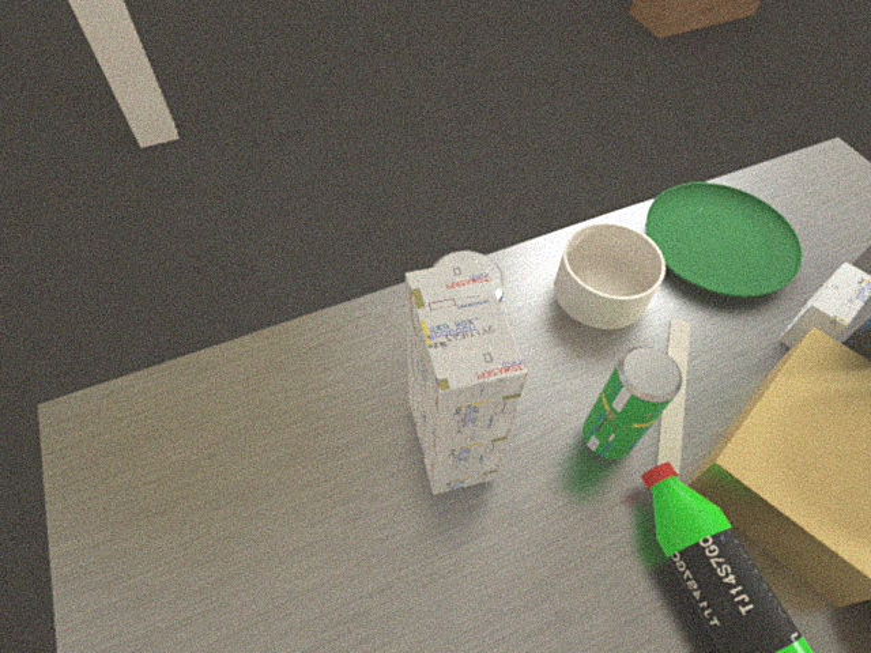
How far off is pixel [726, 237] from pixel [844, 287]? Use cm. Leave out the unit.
15.8

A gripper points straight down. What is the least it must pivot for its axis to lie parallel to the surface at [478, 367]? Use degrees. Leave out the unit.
90

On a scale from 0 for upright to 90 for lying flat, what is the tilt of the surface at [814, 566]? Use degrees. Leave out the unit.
0

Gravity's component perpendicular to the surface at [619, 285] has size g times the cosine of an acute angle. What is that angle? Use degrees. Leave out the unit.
0

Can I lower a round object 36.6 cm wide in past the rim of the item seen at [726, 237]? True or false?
False

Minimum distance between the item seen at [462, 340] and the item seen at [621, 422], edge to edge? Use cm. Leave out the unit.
10.0

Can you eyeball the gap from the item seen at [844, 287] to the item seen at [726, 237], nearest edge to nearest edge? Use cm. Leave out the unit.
2.9

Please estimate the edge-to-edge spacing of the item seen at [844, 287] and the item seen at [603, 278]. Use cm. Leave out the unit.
14.8

